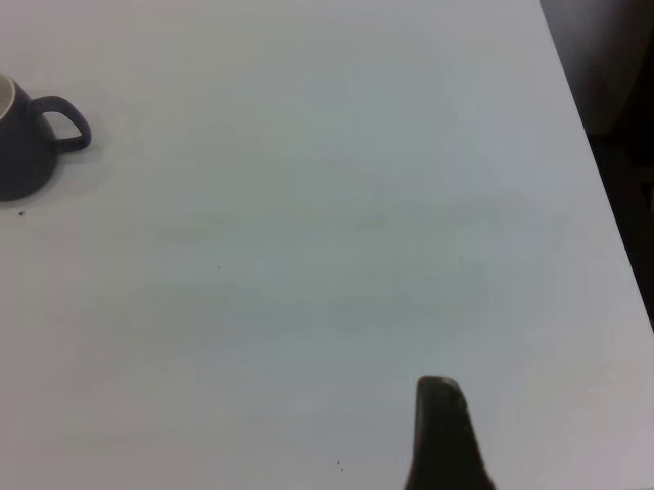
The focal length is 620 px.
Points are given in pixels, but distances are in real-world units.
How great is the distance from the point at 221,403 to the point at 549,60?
1.520 ft

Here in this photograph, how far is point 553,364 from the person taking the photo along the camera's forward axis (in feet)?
1.574

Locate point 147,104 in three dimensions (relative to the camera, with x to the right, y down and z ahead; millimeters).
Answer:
(-171, -144, 617)

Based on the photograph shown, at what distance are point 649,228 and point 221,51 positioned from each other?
0.606m

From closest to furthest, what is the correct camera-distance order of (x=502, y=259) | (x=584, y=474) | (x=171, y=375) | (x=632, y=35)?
(x=584, y=474) < (x=171, y=375) < (x=502, y=259) < (x=632, y=35)

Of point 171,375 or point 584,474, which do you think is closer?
point 584,474

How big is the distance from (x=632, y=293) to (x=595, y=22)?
710 millimetres

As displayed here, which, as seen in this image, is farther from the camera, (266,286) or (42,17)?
(42,17)

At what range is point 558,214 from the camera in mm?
545

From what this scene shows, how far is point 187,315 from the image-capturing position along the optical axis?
50.7 cm

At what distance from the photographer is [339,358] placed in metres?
0.486

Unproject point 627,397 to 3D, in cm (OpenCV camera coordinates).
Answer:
(22.8, 11.0, 46.6)

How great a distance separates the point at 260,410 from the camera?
468 millimetres

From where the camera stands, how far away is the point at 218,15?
0.676 metres

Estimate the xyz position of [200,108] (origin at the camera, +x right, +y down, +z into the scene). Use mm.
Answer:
(-119, -140, 613)

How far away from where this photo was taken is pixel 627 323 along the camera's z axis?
49.5 centimetres

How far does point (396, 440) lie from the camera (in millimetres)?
455

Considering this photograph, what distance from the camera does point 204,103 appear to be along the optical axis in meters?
0.616

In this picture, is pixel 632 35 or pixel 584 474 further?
pixel 632 35

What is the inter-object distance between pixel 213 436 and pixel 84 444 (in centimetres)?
9.4

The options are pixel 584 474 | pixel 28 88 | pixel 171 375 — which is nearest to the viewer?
pixel 584 474

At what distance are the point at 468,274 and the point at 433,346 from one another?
0.072 meters

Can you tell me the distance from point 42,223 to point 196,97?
18.9 centimetres
